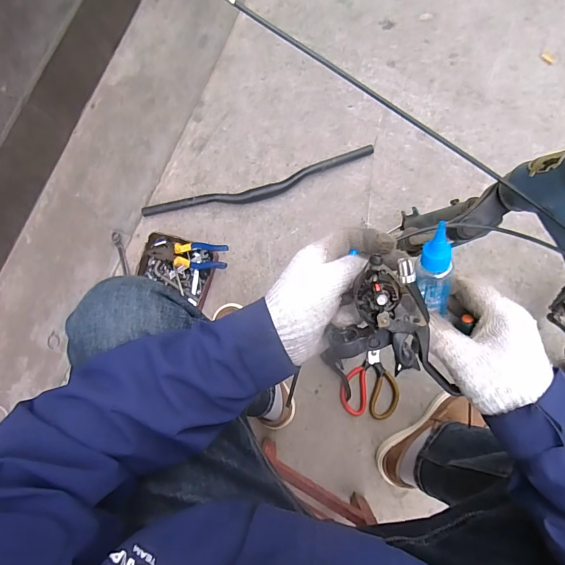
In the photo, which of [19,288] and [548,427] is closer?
[548,427]

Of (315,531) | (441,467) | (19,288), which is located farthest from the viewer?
(19,288)

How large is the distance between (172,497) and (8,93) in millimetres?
855

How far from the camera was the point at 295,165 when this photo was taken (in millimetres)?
901

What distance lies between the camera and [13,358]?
2.951ft

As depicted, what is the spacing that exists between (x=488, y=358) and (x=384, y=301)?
100 millimetres

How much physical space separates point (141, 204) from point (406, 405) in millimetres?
750

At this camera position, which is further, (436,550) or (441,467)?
(441,467)

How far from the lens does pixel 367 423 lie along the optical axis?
81.2 cm

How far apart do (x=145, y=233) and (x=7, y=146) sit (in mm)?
322

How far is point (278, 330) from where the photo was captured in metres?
0.314

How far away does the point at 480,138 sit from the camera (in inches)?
36.84

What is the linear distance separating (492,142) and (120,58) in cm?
94.4

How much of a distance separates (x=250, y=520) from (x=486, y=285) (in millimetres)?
263

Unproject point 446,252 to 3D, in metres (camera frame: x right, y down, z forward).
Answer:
(0.126, -0.023, 0.293)

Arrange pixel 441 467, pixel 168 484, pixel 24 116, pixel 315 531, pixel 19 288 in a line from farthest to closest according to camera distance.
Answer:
1. pixel 19 288
2. pixel 24 116
3. pixel 441 467
4. pixel 168 484
5. pixel 315 531

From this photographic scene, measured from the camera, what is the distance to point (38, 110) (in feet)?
2.704

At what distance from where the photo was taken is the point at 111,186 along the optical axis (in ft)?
3.004

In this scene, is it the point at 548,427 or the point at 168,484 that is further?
the point at 168,484

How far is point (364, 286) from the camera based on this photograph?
0.306m

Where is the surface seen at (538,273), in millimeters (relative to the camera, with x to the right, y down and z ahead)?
(556, -19, 828)

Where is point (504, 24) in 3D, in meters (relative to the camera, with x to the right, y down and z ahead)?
(0.524, -0.607, 0.900)

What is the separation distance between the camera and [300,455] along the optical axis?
0.805m
